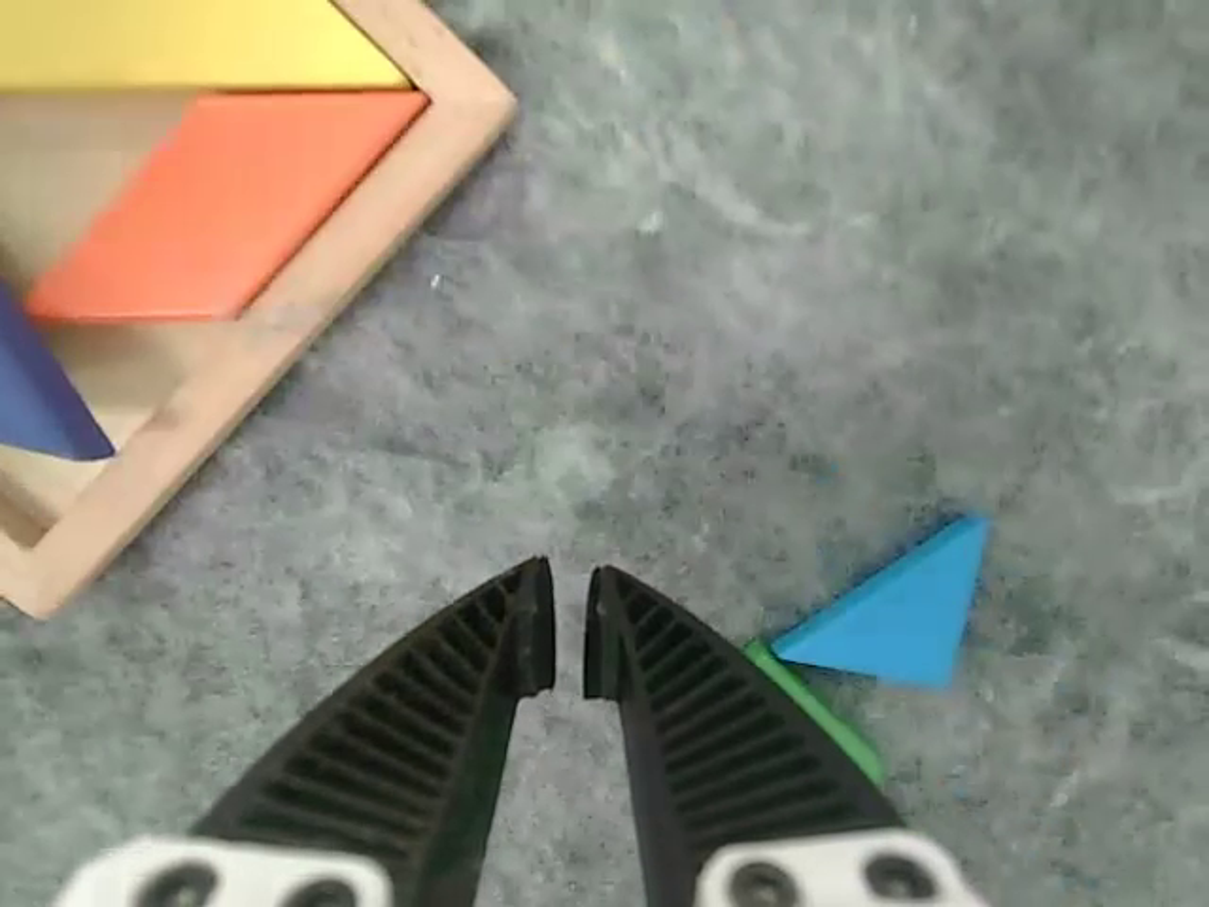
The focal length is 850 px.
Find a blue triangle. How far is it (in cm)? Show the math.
Pixel: (896, 615)
Opposite edges: (871, 574), (944, 682)
Size in pixels = sqrt((944 - 871)^2 + (682 - 574)^2) = 130 px
Physical size: about 2.5 cm
Distance from the camera = focal length * physical size / size in pixels = 850 * 2.5 / 130 = 16.3 cm
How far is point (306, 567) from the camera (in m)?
0.159
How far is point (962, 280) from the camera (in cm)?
15.8
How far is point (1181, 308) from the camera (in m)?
0.163
